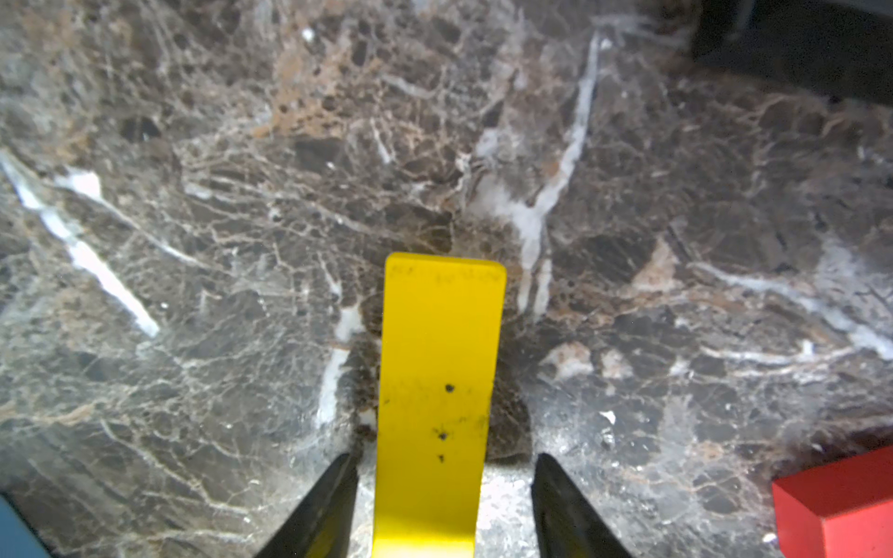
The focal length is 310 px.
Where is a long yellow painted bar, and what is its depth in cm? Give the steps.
Pixel: (444, 295)
Edges: (379, 405), (488, 410)
Apparent size = sqrt((488 - 379)^2 + (410 - 405)^2) = 109 px
Physical size: about 2.9 cm
Depth = focal length * physical size / apparent size = 310 * 2.9 / 109 = 8.2 cm
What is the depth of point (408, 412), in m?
0.082
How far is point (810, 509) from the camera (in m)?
0.094
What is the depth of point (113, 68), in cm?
8.1
